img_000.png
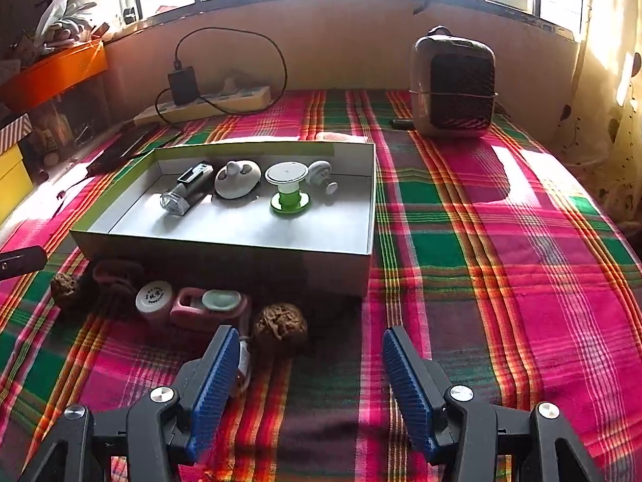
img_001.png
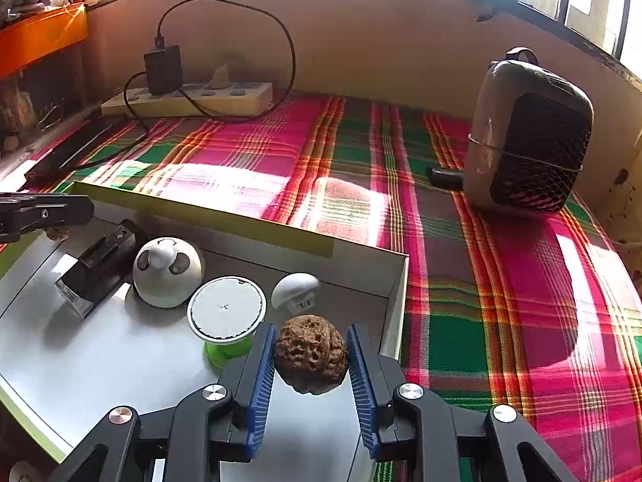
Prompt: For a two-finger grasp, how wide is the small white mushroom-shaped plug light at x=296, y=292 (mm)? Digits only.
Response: 19

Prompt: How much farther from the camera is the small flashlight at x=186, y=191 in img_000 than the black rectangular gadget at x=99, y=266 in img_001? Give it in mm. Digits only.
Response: 114

